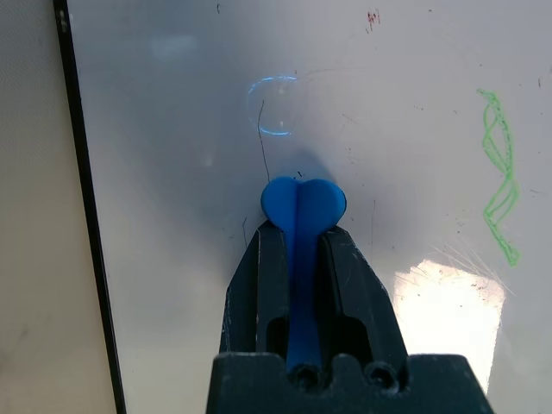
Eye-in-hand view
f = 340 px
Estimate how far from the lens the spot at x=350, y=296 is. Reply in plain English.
The distance from the camera to the spot at x=350, y=296 is 0.084 m.
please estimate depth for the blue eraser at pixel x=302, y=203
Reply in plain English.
The camera is separated from the blue eraser at pixel x=302, y=203 by 0.113 m.
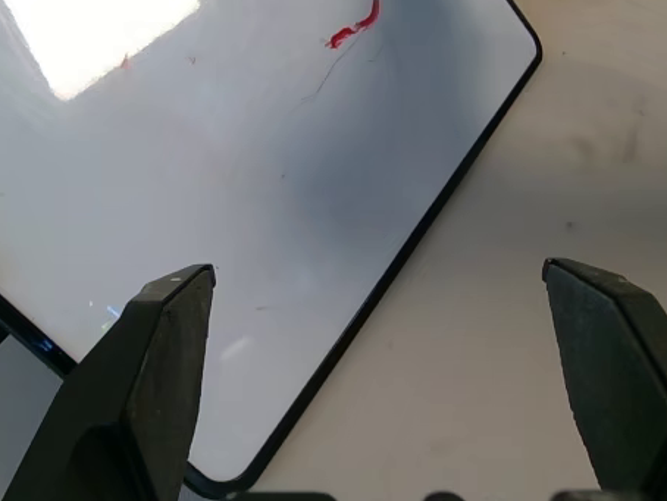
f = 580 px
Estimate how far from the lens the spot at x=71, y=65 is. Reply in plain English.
The distance from the camera to the spot at x=71, y=65 is 0.189 m.
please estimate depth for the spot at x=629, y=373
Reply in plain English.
The camera is separated from the spot at x=629, y=373 by 0.084 m.
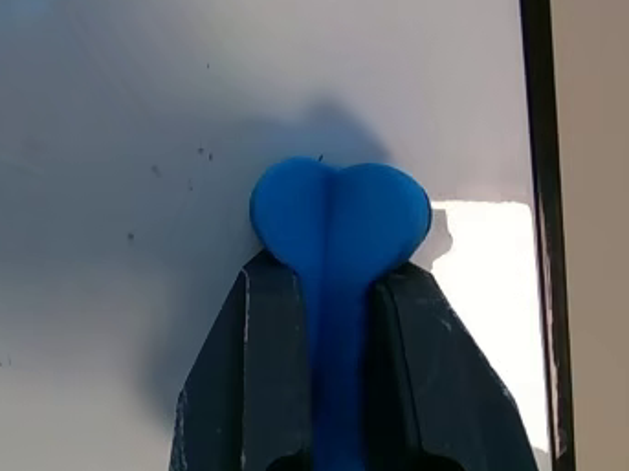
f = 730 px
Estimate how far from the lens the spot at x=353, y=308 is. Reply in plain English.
The distance from the camera to the spot at x=353, y=308 is 0.112 m.
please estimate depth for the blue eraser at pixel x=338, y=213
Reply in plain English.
The camera is separated from the blue eraser at pixel x=338, y=213 by 0.115 m.
